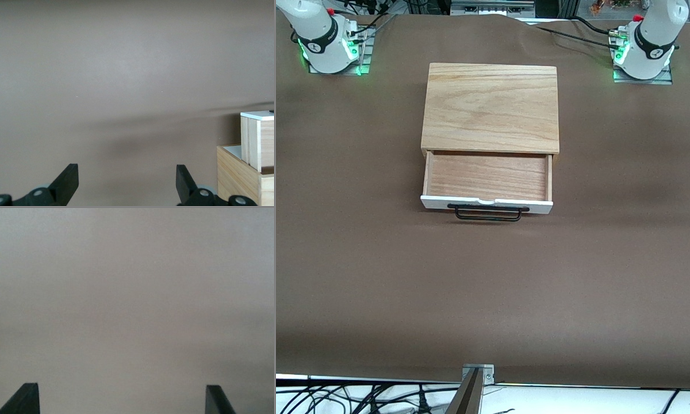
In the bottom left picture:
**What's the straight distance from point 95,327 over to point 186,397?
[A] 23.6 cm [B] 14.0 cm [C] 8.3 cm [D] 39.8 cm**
[A]

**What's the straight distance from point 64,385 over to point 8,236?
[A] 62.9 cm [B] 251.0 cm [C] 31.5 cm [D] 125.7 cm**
[C]

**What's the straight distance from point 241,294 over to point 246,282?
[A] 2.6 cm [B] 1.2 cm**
[A]

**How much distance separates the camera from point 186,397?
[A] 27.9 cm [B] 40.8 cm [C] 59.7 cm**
[C]

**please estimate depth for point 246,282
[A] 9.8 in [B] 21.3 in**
[B]

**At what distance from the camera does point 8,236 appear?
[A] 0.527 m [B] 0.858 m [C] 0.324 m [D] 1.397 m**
[A]

